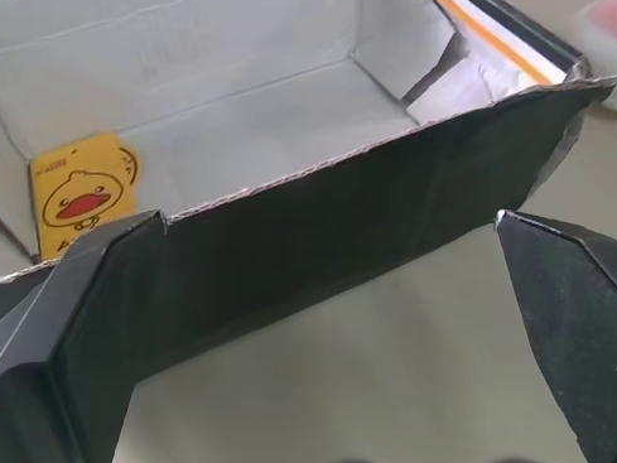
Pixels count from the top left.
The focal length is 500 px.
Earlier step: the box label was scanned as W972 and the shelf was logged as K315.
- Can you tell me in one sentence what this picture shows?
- A close-up view of an open cardboard box with a dark outside and a pale inside, holding a small yellow item with a cartoon duck on it, with dark gripper fingers at the lower edges of the view.
- Checking: how far is the small yellow duck card near (83, 191) from my camera right now? Answer in cm. Round it. Format: JSON
- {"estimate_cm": 22}
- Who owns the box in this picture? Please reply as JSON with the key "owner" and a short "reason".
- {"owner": null, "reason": "The photo can't show who owns the box."}
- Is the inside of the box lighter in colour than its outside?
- Yes, it's lighter.
- How far away does the point at (594, 247) sit from the point where this was shot? Answer in cm. Round it. Format: JSON
- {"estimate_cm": 8}
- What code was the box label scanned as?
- It was W972.
- Can you tell how far the point at (264, 434) is from the camera? Answer in cm. Round it. Format: JSON
- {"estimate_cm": 15}
